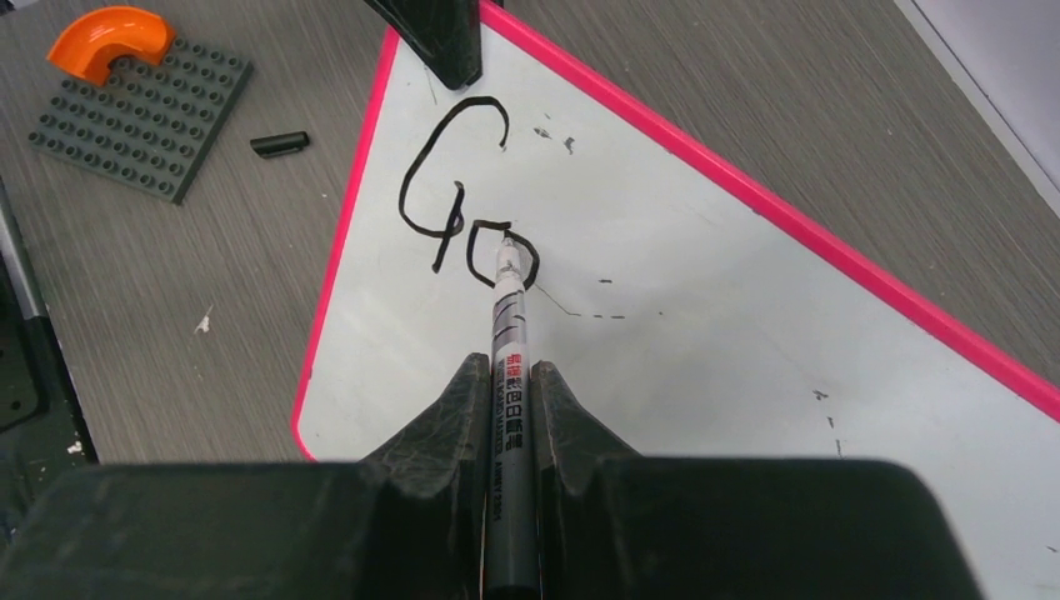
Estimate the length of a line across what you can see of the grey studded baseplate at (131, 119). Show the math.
Real size ~ 12.0 cm
Edge pixels: (102, 174), (175, 40)
Apparent size = sqrt((175 - 102)**2 + (174 - 40)**2) = 153 px
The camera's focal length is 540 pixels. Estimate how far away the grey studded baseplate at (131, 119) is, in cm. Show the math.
Distance = focal length * real size / apparent size = 540 * 12.0 / 153 = 42.4 cm
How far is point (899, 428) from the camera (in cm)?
15.9
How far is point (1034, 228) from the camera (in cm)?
40.1
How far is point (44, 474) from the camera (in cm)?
36.8
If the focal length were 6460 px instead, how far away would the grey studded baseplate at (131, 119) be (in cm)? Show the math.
Distance = focal length * real size / apparent size = 6460 * 12.0 / 153 = 506.7 cm
